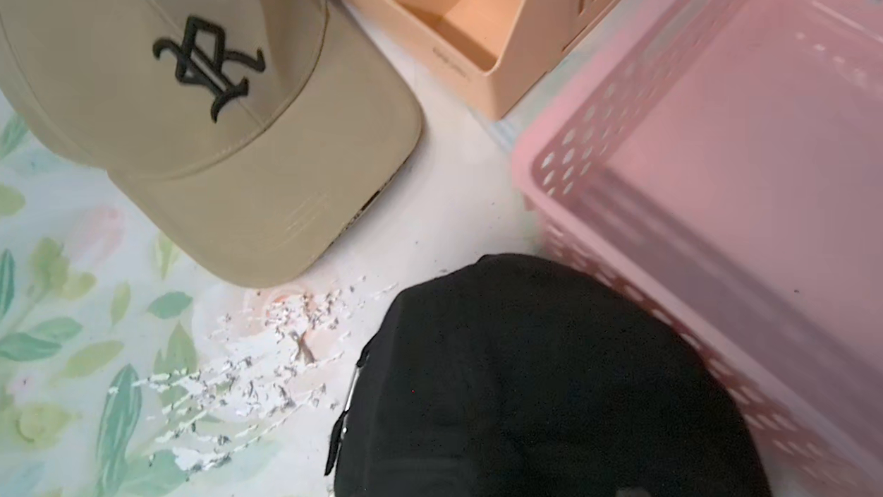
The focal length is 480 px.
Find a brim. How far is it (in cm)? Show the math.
Location: (254, 215)
Opposite edges: (178, 245), (397, 74)
Apparent span = √((397 − 178)² + (245 − 74)²) = 278 px
Real span ≈ 16.8 cm
Distance from the camera = focal length × real span / apparent span = 480 × 16.8 / 278 = 29.0 cm
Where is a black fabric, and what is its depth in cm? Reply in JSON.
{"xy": [532, 397], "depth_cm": 15.5}
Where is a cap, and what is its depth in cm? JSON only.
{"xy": [179, 62], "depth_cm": 24.6}
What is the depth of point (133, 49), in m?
0.241
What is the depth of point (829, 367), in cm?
24.3
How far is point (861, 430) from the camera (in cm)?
23.2
